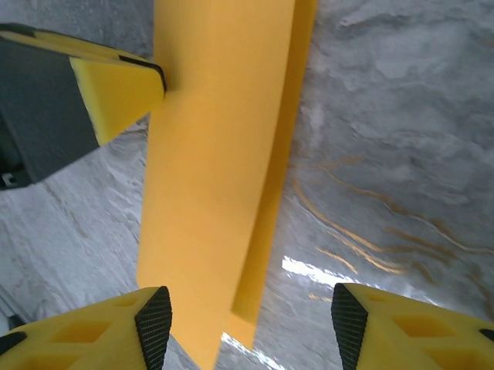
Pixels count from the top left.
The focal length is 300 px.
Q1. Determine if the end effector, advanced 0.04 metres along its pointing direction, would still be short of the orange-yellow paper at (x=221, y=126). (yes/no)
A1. yes

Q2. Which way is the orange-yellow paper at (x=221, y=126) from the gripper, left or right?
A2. Pretty sure it's left.

